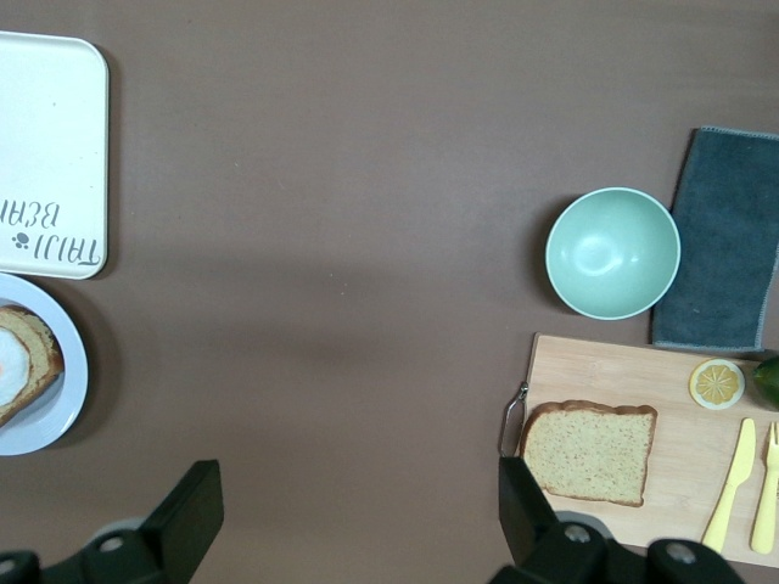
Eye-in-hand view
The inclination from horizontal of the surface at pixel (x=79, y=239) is 1°.
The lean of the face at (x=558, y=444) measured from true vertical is 89°.
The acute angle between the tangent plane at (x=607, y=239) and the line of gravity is 79°.
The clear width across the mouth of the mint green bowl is 12.3 cm.
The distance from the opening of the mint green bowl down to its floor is 3.9 cm.
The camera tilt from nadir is 8°.
